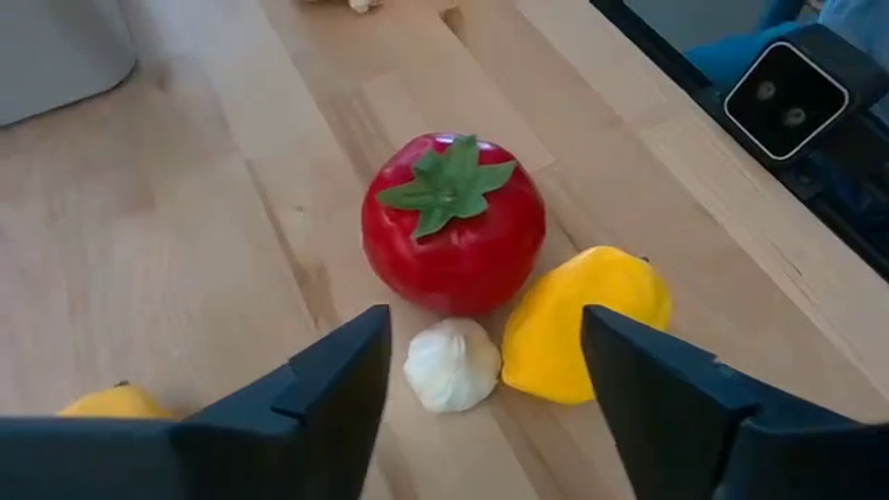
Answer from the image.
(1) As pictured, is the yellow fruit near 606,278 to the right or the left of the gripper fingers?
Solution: Right
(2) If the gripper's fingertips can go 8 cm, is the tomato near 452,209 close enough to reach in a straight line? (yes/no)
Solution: Yes
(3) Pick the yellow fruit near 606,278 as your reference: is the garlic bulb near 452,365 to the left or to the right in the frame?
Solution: Left
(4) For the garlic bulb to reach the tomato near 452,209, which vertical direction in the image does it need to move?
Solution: Up
